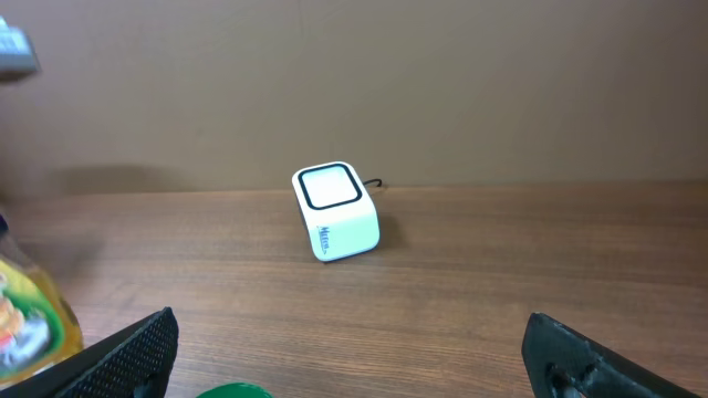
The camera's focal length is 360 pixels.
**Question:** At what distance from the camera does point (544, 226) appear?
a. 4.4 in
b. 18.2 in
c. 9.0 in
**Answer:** b

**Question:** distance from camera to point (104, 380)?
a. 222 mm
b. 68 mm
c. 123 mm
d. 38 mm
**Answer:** b

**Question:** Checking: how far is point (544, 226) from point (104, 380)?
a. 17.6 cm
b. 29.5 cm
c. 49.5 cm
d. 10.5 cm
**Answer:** c

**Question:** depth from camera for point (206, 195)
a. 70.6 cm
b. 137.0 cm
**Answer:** a

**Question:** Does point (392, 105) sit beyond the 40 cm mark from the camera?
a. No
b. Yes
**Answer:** b

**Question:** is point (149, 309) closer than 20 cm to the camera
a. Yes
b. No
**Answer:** b

